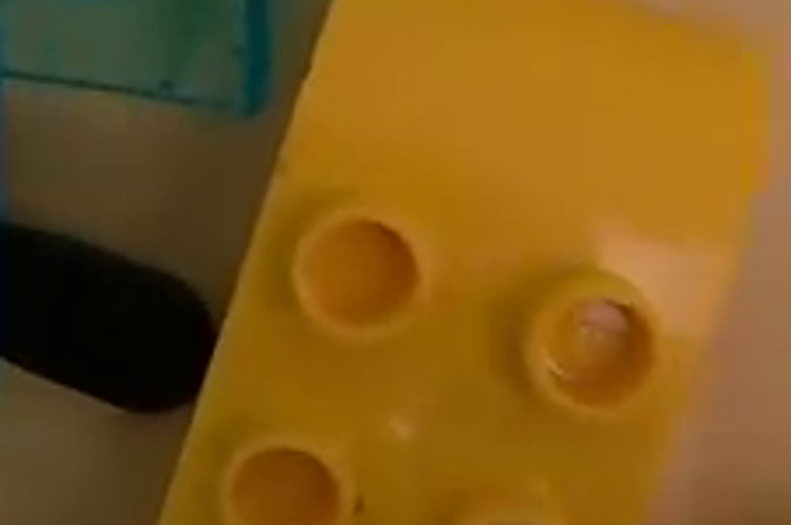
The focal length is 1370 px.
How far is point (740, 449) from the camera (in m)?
0.112
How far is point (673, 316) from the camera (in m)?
0.092
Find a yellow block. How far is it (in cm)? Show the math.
Pixel: (491, 260)
Edges: (244, 280), (674, 429)
Apparent size = √((674 - 244)² + (429 - 280)²) = 455 px
Real size ≈ 3.1 cm
Distance from the camera = focal length · real size / apparent size = 1370 · 3.1 / 455 = 9.3 cm
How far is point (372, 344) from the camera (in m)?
0.094
